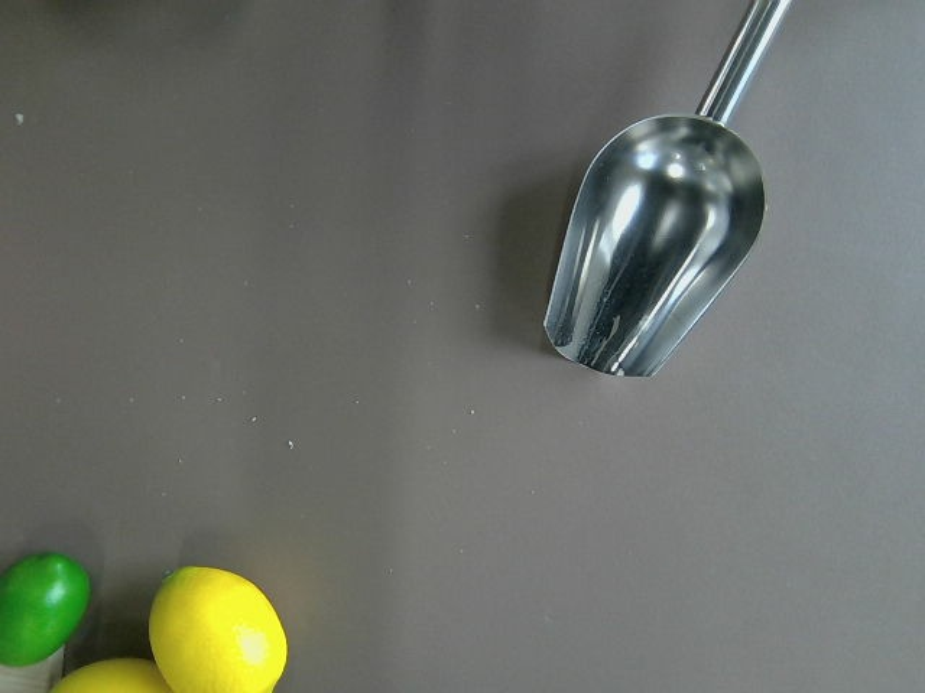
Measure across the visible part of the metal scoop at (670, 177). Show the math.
True span ≈ 9.1 cm
Opposite edges: (599, 154), (763, 208)
Span in pixels = √((763 − 599)² + (208 − 154)²) = 173 px
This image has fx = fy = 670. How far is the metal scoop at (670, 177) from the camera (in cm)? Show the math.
Distance from the camera = focal length × true span ÷ span in pixels = 670 × 9.1 ÷ 173 = 35.2 cm
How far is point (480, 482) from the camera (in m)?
0.41
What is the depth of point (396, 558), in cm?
41.3
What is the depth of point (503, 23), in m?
0.39
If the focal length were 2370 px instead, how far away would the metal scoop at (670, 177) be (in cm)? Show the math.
Distance from the camera = focal length × true span ÷ span in pixels = 2370 × 9.1 ÷ 173 = 124.7 cm
